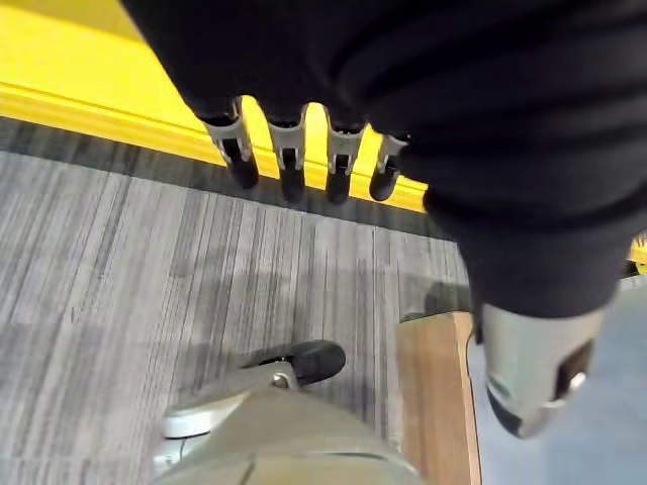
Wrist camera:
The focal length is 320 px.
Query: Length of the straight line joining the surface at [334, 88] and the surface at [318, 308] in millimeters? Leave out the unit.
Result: 563
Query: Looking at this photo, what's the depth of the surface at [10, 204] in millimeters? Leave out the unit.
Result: 505
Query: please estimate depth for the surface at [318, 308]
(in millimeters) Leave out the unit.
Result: 622
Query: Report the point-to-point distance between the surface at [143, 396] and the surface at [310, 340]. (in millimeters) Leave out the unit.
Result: 282
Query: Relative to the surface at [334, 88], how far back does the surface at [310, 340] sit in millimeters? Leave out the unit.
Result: 523
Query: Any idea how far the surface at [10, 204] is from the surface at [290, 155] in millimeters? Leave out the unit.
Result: 609
